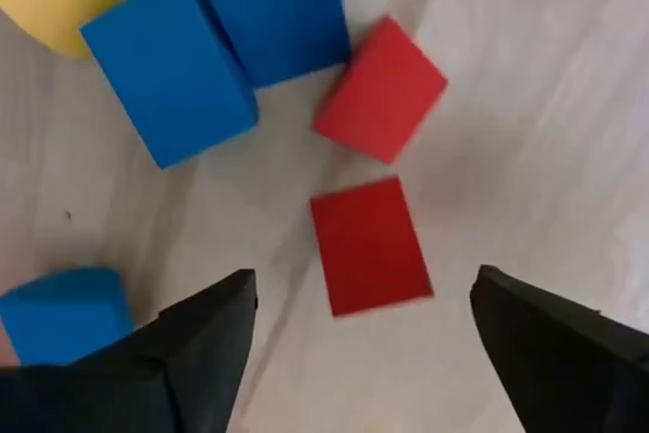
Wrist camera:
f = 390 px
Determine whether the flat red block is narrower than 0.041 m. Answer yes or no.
yes
